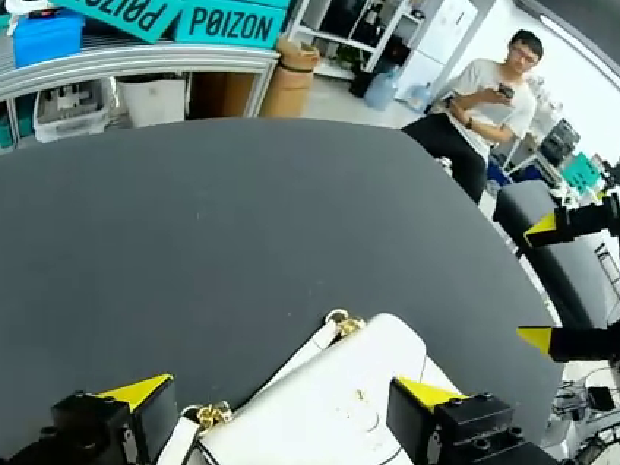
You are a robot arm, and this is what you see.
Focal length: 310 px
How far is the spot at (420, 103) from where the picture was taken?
Estimated at 403.9 cm.

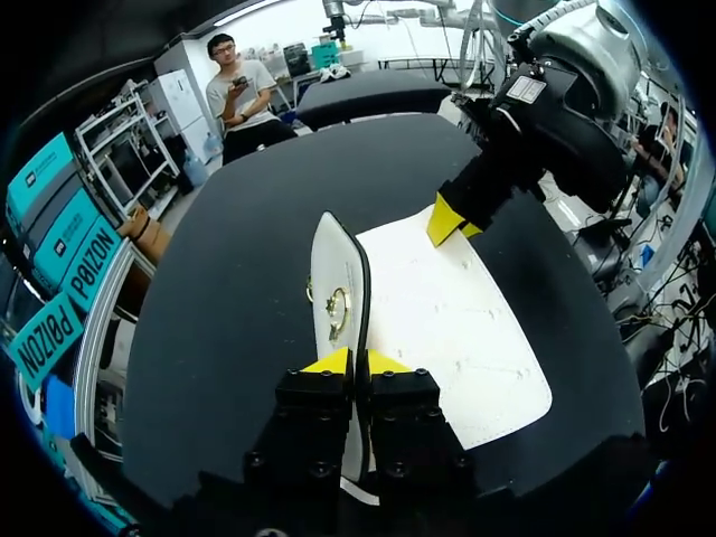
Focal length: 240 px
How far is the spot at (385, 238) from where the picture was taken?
Estimated at 21.1 cm.

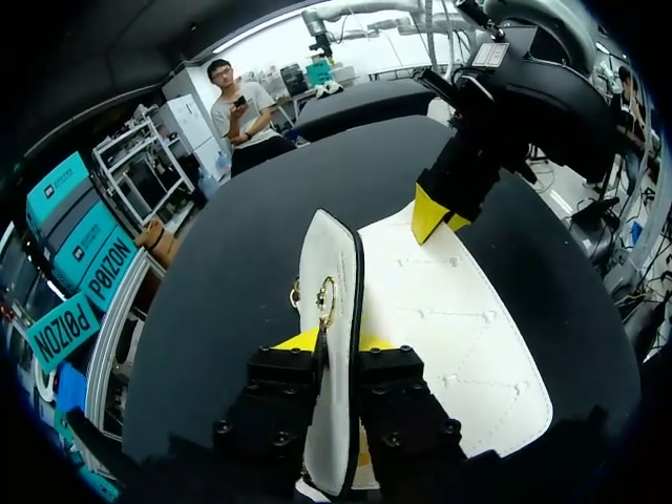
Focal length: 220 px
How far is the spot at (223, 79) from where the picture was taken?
Estimated at 109.1 cm.

